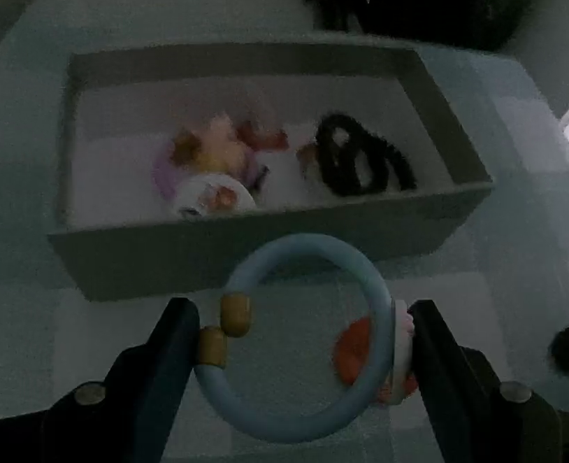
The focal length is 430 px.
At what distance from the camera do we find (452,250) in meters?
0.219

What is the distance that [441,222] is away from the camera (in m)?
0.184

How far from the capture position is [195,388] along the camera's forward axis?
164mm

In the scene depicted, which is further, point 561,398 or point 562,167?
point 562,167

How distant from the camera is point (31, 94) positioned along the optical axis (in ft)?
0.713

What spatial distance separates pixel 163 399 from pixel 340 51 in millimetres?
180

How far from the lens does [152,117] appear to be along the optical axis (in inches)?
8.14

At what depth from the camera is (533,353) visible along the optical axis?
19.6 centimetres

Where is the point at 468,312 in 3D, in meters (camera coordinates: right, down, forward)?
(0.093, 0.042, 0.203)

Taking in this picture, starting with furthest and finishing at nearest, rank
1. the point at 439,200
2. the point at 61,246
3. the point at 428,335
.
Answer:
the point at 439,200 → the point at 61,246 → the point at 428,335

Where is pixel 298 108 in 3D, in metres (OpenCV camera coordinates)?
(0.007, -0.066, 0.224)

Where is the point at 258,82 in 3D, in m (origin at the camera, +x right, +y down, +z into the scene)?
(-0.013, -0.075, 0.207)

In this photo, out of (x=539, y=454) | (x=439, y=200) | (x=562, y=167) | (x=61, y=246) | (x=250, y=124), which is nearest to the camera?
(x=539, y=454)

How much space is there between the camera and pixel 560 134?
29.0 centimetres

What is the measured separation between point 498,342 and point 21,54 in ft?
1.104

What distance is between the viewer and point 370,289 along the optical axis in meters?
0.112

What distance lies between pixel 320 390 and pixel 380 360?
0.079 m

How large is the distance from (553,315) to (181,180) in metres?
0.216

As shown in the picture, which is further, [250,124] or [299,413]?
[250,124]

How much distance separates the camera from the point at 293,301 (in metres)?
0.191

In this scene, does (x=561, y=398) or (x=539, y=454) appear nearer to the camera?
(x=539, y=454)

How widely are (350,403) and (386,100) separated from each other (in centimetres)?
18.0

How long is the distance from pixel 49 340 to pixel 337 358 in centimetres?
12.3
